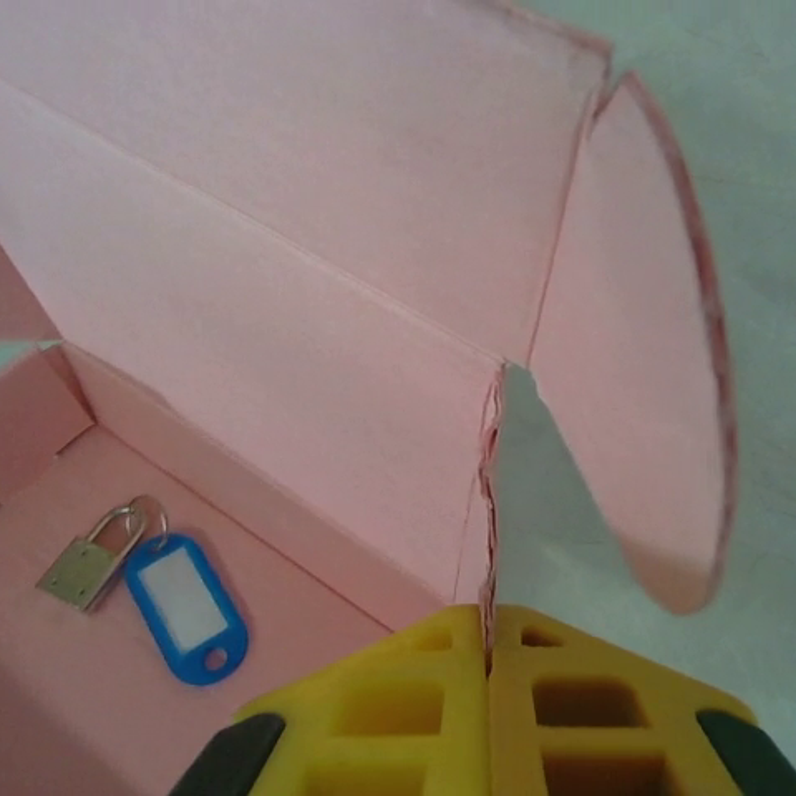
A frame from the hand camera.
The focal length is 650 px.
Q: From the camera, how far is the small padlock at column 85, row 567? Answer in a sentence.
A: The distance between the lens and the small padlock at column 85, row 567 is 19.7 cm.
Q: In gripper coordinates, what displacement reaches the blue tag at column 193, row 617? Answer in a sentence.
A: In the end effector's own frame, reaching the blue tag at column 193, row 617 takes a move of 8.5 cm left, 6.9 cm down and 7.4 cm forward.
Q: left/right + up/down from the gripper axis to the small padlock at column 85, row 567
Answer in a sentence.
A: The in-plane displacement from the gripper axis to the small padlock at column 85, row 567 amounts to 12.2 cm left and 6.1 cm down.
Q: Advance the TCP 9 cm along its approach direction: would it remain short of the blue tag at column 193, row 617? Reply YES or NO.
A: NO.
